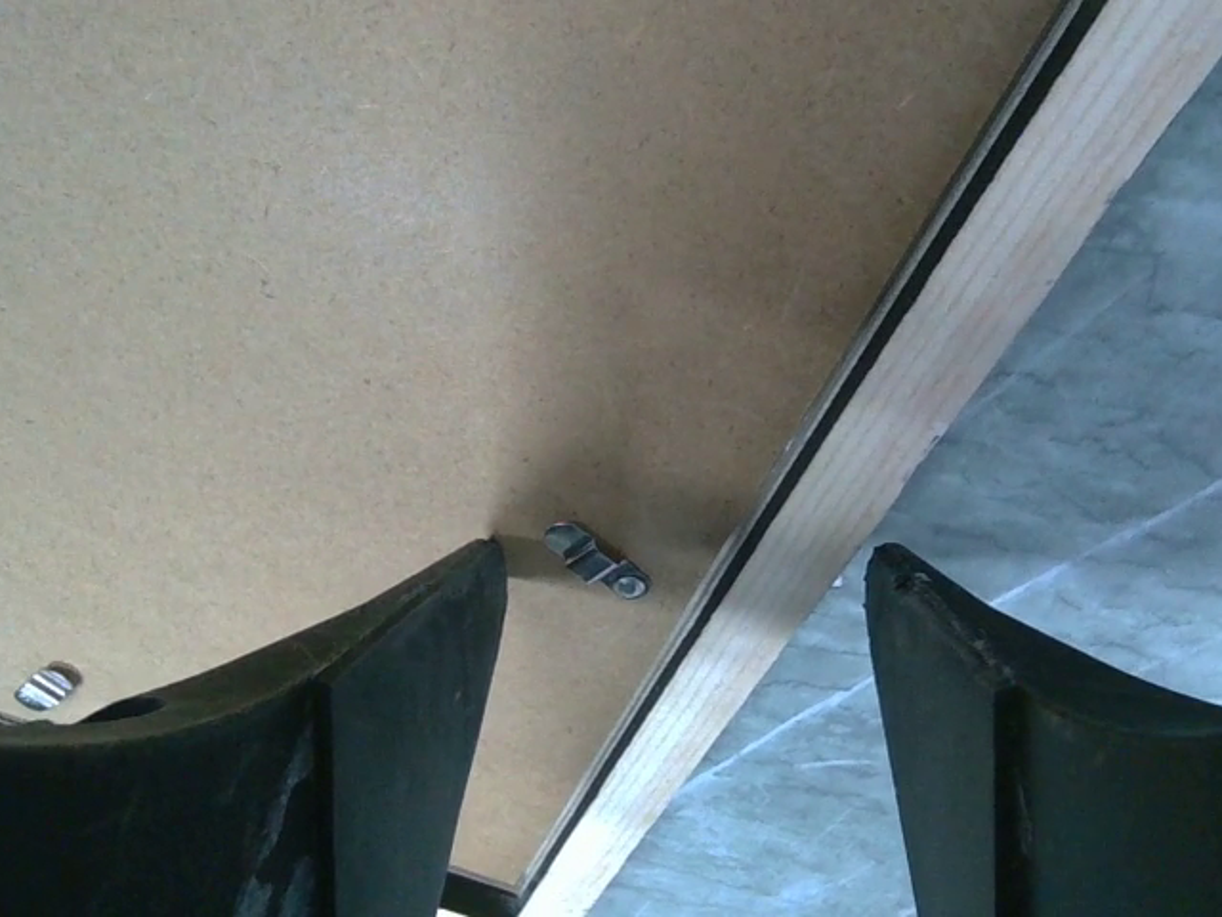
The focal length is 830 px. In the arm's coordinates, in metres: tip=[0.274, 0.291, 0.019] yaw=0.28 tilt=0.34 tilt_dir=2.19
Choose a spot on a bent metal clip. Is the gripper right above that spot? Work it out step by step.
Bent metal clip: pixel (596, 558)
Spot straight below the gripper: (690, 538)
Error right in the image ≈ -0.018 m
Error up in the image ≈ -0.005 m
Image right, in the arm's axes = (cos(yaw), sin(yaw)) = (cos(0.28), sin(0.28)) = (0.961, 0.276)
Image up, in the arm's axes = (-sin(yaw), cos(yaw)) = (-0.276, 0.961)
Move = error right × image right + error up × image up = -0.018 × (0.961, 0.276) + (-0.005) × (-0.276, 0.961) = (-0.016, -0.010) m
Goal = tip + move = (0.274, 0.291) + (-0.016, -0.010) = (0.258, 0.281) m
Distance to move = √((-0.016)² + (-0.010)²) = 0.019 m
Lined up (within 0.02 m)? 0.019 < 0.02, so yes
